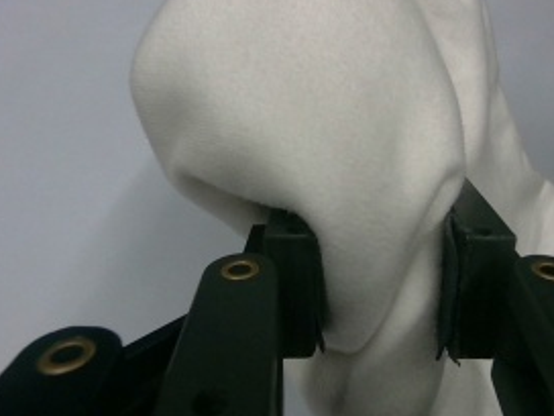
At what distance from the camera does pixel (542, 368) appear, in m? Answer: About 0.06 m.
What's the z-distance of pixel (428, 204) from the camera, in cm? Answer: Depth: 9 cm.
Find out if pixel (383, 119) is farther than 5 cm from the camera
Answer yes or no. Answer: yes
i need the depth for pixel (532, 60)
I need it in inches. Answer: I'd estimate 10 in.
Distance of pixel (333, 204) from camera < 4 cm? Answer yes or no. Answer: no
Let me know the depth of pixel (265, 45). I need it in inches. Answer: Somewhere near 3 in.
